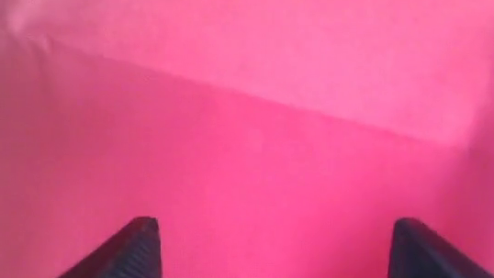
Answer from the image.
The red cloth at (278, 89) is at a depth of 17.6 cm.
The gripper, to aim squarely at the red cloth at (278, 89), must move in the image up.
